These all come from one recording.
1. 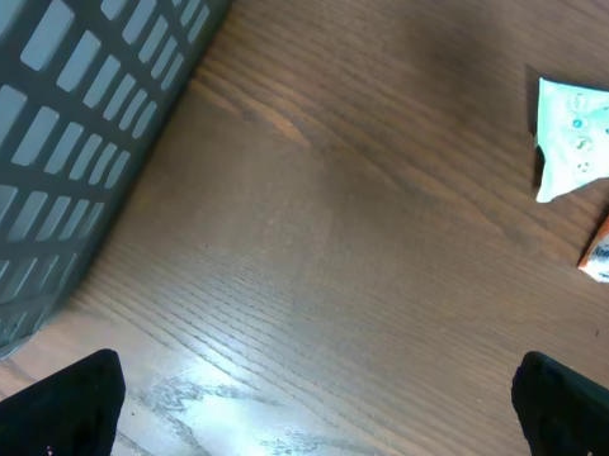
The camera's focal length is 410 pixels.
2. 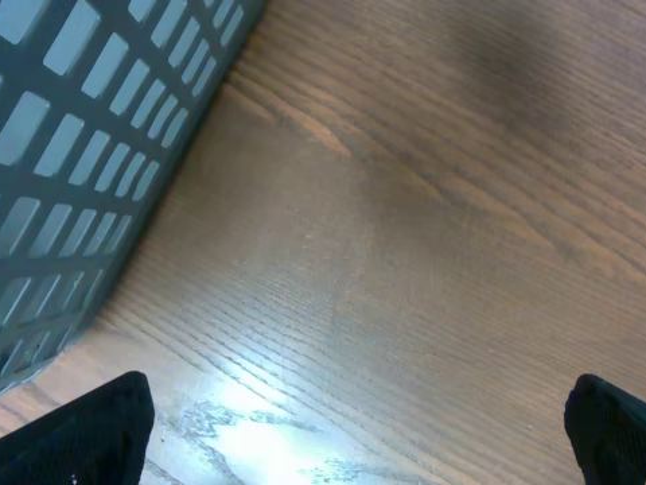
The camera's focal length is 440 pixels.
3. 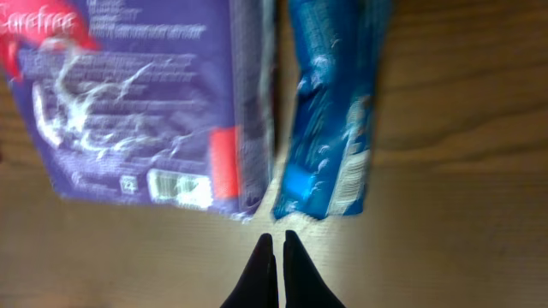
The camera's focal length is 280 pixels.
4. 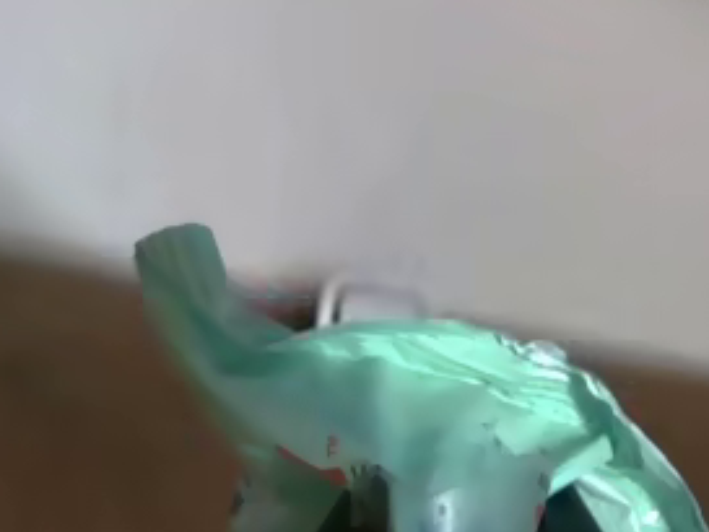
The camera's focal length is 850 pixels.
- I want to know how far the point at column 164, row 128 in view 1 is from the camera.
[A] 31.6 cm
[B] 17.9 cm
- A
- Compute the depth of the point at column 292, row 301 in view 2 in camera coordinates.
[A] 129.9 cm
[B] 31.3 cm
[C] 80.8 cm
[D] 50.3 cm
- B
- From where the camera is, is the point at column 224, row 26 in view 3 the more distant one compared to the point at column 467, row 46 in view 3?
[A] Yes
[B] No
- B
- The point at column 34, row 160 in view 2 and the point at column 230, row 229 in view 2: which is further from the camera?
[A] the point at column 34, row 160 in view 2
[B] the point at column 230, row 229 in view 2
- B
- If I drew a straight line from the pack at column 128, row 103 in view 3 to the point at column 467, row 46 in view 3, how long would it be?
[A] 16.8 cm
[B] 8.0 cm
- A
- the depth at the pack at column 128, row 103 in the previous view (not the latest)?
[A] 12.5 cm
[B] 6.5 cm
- A
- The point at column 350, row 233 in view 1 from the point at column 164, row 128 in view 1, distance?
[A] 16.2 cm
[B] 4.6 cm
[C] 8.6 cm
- A
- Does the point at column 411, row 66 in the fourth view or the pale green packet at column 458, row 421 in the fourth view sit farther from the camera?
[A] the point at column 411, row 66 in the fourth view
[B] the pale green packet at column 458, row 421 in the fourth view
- A
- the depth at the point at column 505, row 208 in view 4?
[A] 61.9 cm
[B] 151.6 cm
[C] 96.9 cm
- A
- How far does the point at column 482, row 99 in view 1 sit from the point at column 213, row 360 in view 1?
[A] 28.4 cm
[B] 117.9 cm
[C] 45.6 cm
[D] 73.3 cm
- A
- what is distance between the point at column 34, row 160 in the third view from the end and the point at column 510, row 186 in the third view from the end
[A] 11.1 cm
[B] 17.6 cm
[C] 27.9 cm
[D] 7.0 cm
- C
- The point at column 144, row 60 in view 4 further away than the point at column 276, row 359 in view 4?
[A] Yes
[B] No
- A
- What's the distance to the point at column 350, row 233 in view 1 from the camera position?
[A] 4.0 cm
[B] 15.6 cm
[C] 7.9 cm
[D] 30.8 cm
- D
